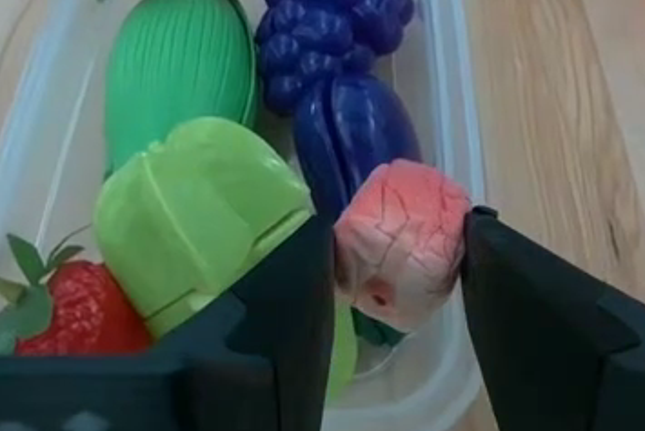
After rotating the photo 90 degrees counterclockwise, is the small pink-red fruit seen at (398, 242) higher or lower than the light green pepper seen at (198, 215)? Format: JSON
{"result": "higher"}
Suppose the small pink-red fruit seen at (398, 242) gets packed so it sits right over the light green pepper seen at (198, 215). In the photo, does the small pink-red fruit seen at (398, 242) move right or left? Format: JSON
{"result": "left"}
